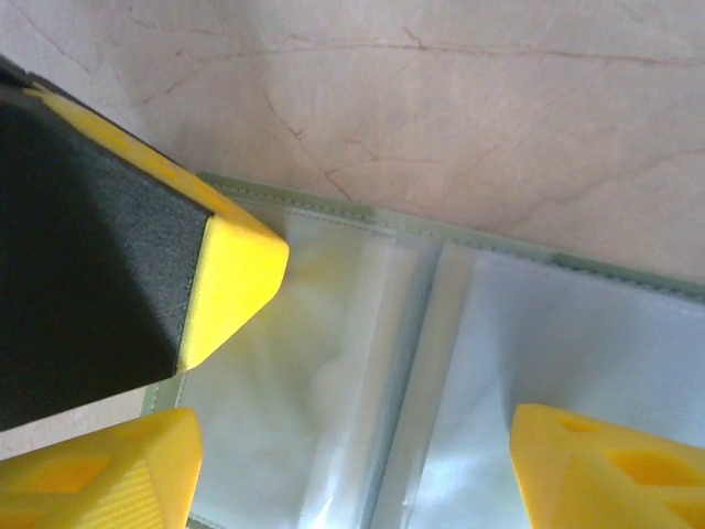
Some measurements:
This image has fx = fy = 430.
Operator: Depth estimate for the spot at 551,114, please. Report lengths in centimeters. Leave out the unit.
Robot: 9.8
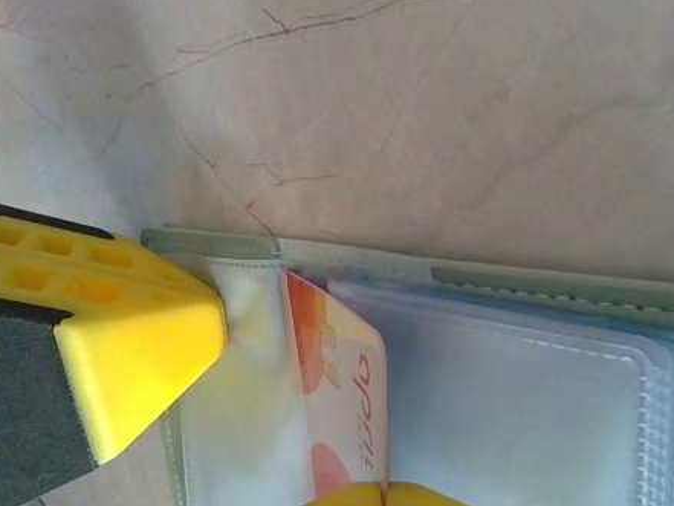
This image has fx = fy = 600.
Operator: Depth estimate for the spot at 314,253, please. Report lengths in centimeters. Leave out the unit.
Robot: 12.5
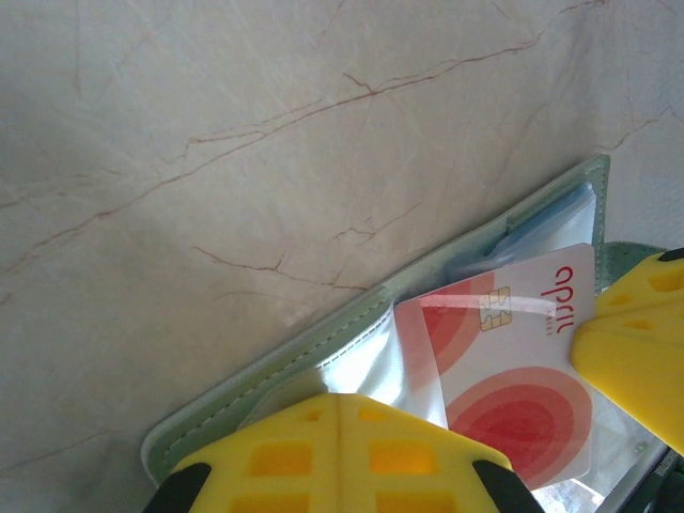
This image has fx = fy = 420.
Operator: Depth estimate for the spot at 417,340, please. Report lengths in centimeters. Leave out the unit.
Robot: 10.4
